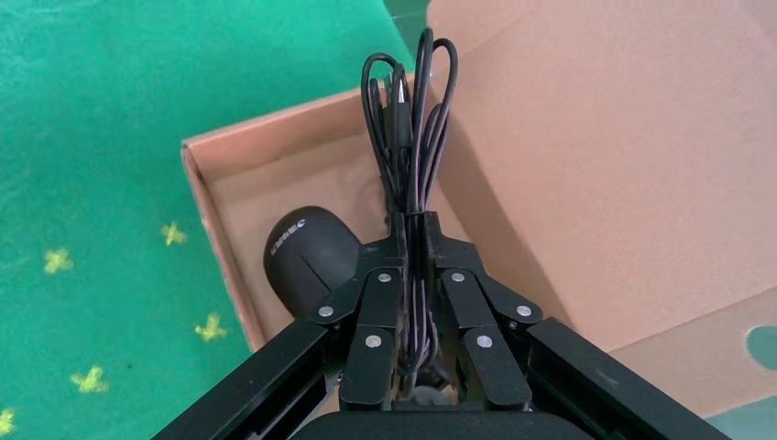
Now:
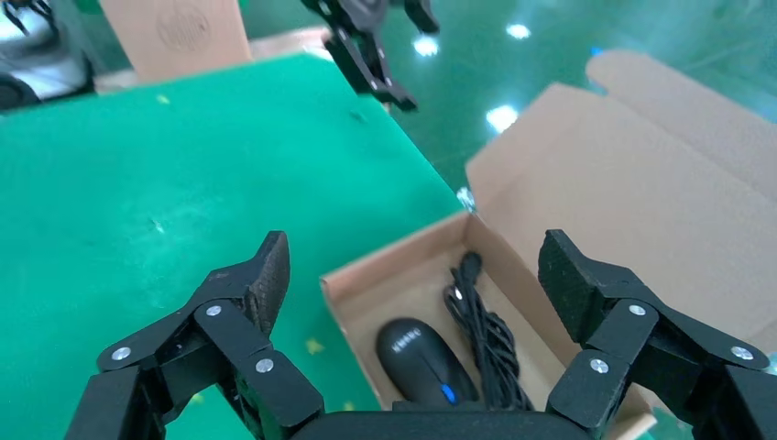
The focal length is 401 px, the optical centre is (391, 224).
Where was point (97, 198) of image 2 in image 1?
out of view
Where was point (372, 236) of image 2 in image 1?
[280, 90]
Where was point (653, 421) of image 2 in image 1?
hidden
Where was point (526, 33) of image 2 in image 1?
out of view
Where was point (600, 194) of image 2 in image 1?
[616, 80]
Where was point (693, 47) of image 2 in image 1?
out of view
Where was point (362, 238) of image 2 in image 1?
[265, 90]
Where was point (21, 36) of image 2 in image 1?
out of view
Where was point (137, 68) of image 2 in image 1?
out of view
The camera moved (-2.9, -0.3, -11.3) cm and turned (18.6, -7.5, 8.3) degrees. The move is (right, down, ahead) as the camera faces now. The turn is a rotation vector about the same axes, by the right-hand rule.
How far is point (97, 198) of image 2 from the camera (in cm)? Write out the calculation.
Match in image 1: out of view, so can't triangulate
Estimated depth ≈ 46.0 cm
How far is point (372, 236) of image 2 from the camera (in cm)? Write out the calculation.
Match in image 1: (280, 90)
Lens distortion: small
With the camera's turn undone = (280, 90) rotated by (-18.6, 7.5, -8.3) degrees = (331, 239)
Shift in x = 331 − 372 = -41 px
Pixels from centre = 331 − 391 = -60 px
Depth = (focal length × move right − pixels from centre × move ahead) ÷ shift = (401 × (-2.9) − (-60) × (-11.3)) ÷ (-41) = (-1162.9 − 678) ÷ (-41) = -1840.9 ÷ (-41) = 44.9 cm
